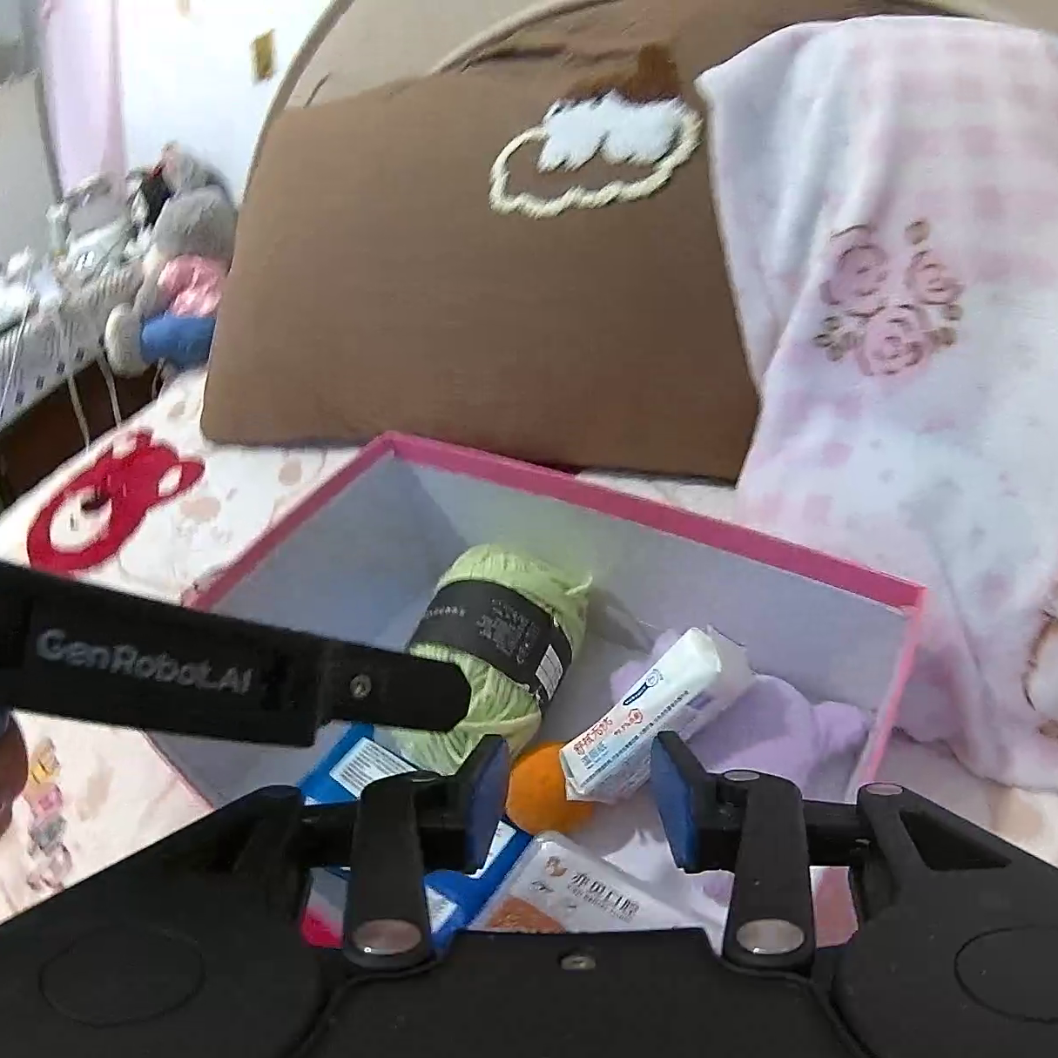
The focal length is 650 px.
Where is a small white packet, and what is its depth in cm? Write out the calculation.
Position in the image: (703, 674)
Edges: (570, 797), (734, 644)
Size in the image = sqrt((734 - 570)^2 + (797 - 644)^2) = 224 px
Physical size: about 8.8 cm
Depth = focal length * physical size / size in the image = 650 * 8.8 / 224 = 25.5 cm
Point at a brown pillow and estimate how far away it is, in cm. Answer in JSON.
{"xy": [582, 335], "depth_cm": 37.4}
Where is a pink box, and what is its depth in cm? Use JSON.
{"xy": [354, 563], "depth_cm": 33.2}
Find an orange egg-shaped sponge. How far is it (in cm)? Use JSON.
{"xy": [538, 804], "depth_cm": 25.6}
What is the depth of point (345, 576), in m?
0.330
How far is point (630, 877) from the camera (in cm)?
22.8
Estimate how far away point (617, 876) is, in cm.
22.8
